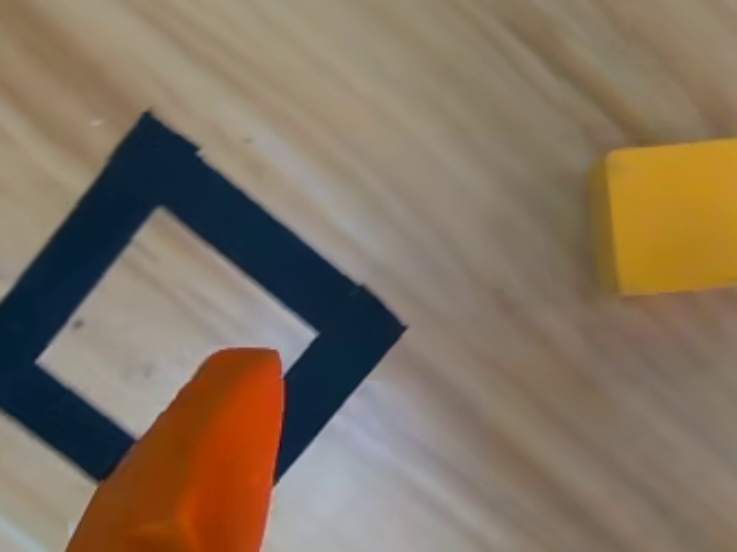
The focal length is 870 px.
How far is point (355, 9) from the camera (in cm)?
25.7
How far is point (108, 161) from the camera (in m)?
0.26
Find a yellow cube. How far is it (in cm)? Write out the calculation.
Location: (678, 210)
Endpoints: (673, 146), (686, 288)
Apparent size = √((686 - 673)² + (288 - 146)²) = 143 px
Real size ≈ 3.7 cm
Distance from the camera = focal length · real size / apparent size = 870 · 3.7 / 143 = 22.5 cm
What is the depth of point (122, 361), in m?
0.27
